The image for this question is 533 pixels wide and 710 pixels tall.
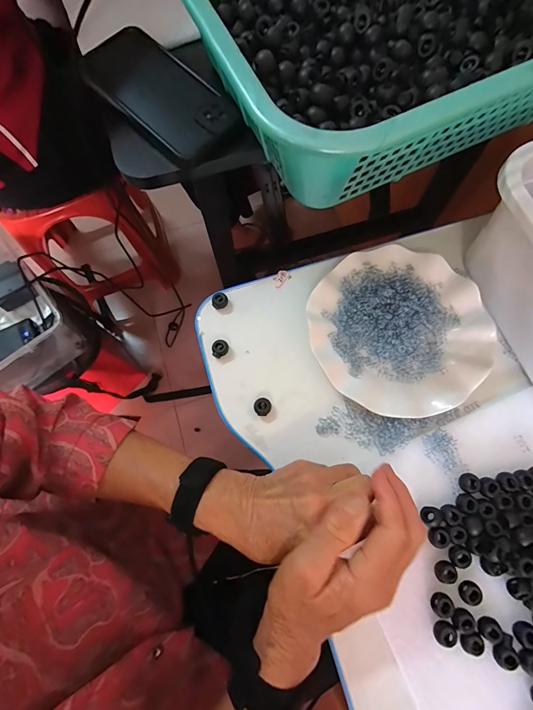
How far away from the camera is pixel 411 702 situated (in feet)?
0.921

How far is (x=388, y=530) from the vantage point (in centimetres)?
23.3

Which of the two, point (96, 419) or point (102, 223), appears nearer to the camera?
point (96, 419)

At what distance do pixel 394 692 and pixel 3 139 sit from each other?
86.1 centimetres

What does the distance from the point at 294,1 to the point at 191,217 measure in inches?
37.12

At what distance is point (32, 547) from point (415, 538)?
257 mm

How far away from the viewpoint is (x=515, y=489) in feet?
1.015

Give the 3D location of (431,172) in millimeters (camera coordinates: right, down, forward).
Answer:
(245, -271, 501)

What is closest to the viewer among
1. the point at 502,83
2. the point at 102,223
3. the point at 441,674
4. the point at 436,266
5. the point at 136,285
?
the point at 502,83

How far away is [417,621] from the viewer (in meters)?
0.291

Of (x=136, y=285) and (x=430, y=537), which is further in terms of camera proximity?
(x=136, y=285)

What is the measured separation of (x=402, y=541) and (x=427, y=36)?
1.303 ft

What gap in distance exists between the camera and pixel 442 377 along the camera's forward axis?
346 millimetres

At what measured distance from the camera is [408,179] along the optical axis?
0.504 metres

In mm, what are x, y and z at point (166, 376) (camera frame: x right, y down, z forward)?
(-305, 67, 1028)

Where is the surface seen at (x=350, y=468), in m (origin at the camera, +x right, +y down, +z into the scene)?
(0.072, 0.097, 0.288)

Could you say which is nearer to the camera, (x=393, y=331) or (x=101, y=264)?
(x=393, y=331)

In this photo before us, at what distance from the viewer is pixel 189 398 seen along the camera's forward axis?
3.333ft

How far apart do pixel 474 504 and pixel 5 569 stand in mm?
361

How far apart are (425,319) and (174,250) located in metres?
1.052

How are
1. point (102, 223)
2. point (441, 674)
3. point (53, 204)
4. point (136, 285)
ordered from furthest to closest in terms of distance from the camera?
point (102, 223), point (136, 285), point (53, 204), point (441, 674)

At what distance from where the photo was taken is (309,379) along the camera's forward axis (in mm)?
361

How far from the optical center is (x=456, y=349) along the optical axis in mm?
357
